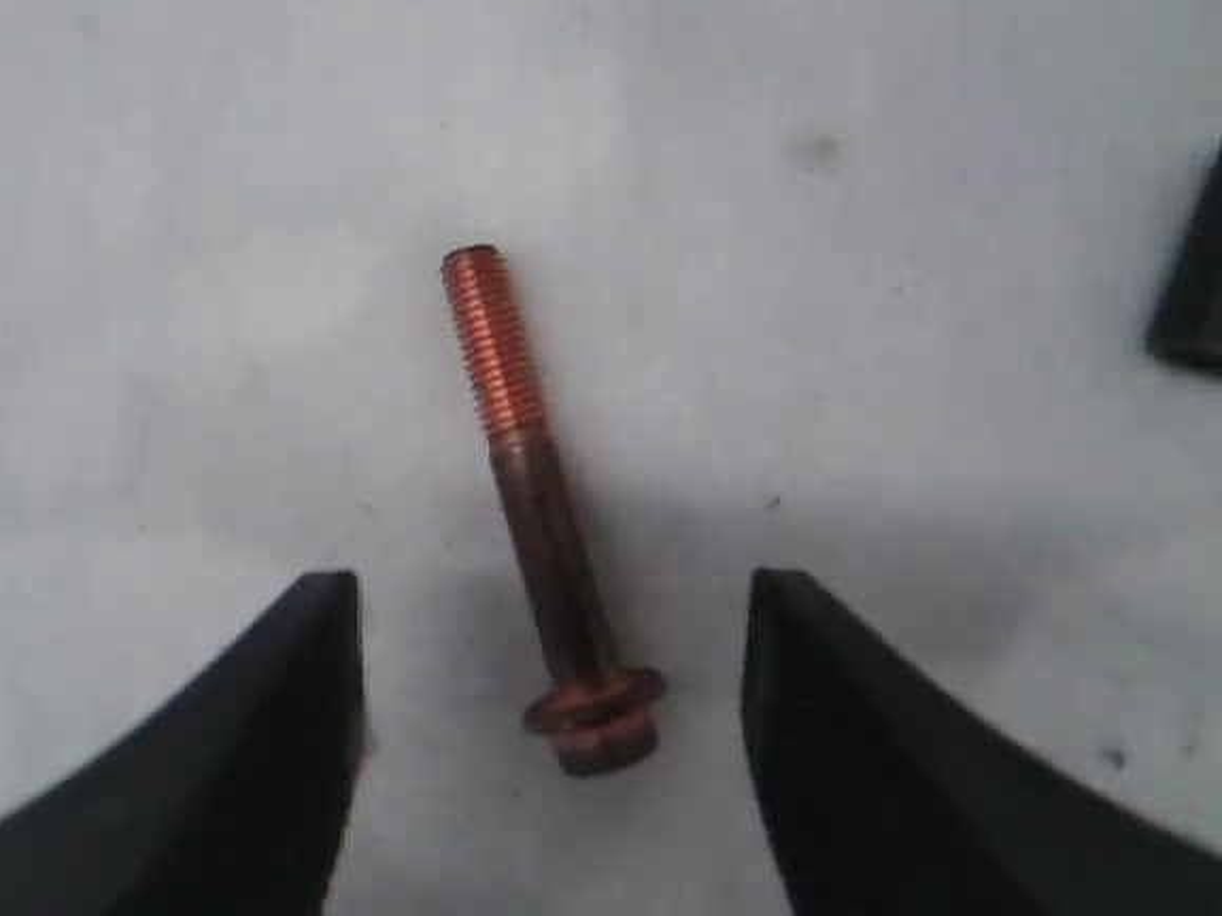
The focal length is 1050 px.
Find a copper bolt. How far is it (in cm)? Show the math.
Pixel: (538, 502)
Edges: (518, 295), (607, 769)
Span in pixels = √((607 − 518)² + (769 − 295)²) = 482 px
Physical span ≈ 6.9 cm
Depth = focal length × physical span ÷ span in pixels = 1050 × 6.9 ÷ 482 = 15.0 cm
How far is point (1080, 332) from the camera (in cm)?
16.5
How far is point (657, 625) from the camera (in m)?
0.160
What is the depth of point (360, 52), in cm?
15.7
